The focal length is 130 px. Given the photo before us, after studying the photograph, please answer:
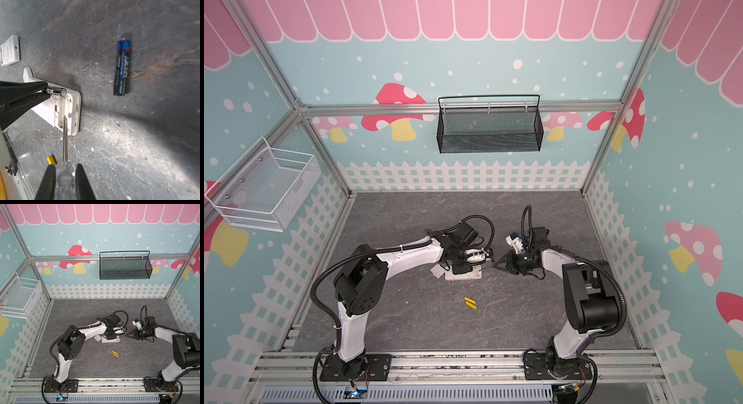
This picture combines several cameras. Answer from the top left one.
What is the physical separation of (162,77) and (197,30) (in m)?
0.030

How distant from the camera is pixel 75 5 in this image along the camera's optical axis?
15.0 cm

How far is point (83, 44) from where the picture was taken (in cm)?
14.9

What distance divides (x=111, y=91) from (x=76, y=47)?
0.068 m

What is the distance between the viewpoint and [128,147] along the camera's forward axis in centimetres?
13.0

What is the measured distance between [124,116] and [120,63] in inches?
1.74

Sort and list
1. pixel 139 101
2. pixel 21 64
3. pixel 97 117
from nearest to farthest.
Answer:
pixel 139 101 → pixel 97 117 → pixel 21 64

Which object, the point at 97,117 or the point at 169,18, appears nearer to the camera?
the point at 169,18

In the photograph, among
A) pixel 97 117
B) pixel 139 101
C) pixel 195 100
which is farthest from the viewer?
pixel 97 117

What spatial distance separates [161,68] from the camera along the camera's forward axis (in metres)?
0.107

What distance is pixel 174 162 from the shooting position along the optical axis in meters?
0.110

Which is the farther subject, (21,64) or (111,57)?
(21,64)

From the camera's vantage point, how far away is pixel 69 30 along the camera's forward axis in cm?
16.0

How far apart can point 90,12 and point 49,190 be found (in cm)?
14.9

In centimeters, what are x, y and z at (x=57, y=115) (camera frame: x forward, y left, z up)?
(17.2, 5.8, -2.0)

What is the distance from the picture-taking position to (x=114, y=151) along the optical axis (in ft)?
0.458

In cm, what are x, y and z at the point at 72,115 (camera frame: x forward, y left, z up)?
(15.6, 3.4, -1.7)

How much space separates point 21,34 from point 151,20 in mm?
270

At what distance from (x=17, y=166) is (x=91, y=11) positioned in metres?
0.500

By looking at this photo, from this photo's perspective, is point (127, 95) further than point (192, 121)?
Yes

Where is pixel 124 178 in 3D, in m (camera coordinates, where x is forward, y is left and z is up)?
(0.137, -0.021, -0.071)

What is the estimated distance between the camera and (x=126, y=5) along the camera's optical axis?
0.379 feet

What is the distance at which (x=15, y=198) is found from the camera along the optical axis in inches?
18.53
